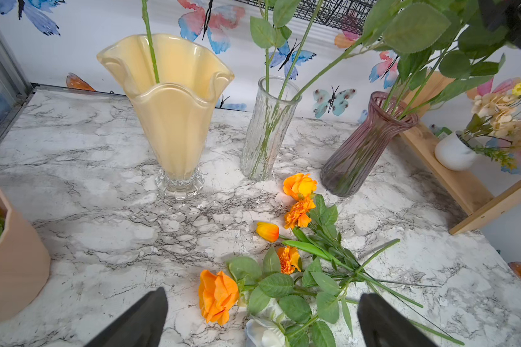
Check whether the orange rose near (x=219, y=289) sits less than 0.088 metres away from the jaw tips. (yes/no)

no

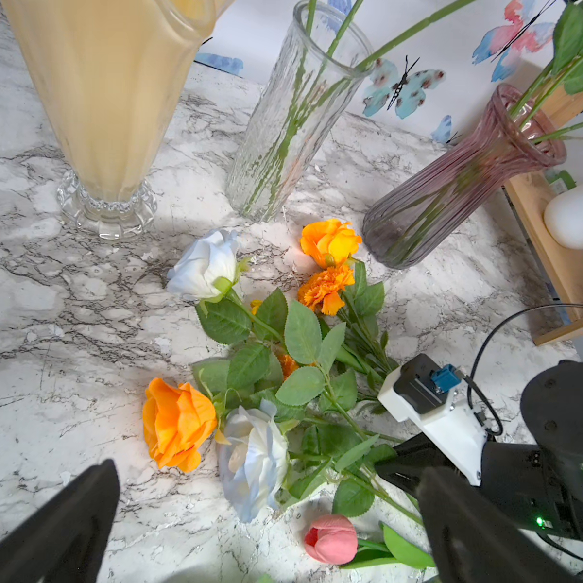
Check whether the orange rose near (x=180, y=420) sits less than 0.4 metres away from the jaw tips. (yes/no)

yes

